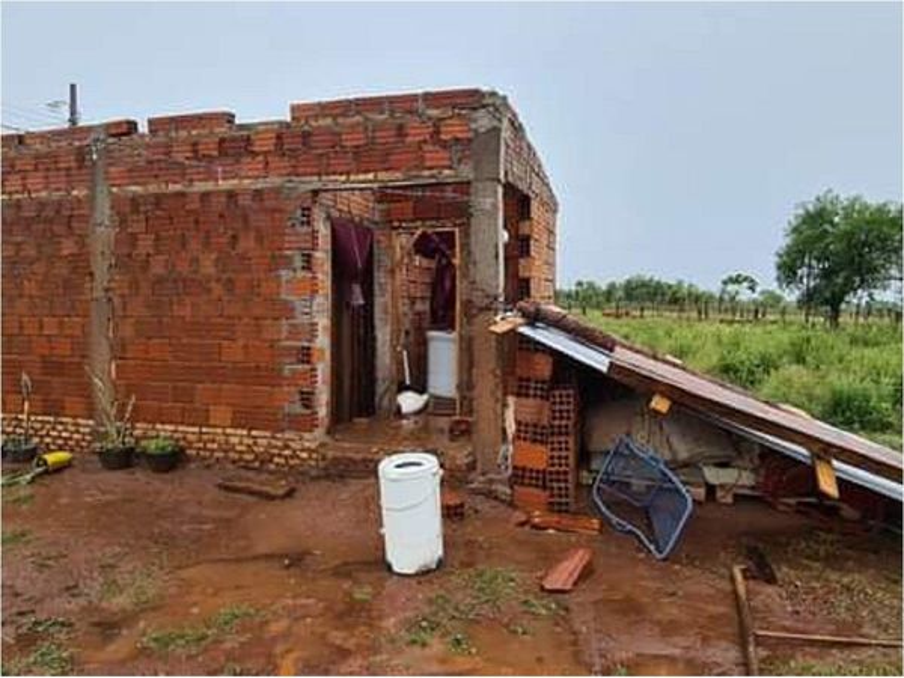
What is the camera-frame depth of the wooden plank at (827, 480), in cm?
424.6
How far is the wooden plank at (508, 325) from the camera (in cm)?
539.5
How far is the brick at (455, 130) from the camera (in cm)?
583.2
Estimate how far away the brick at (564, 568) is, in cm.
428.5
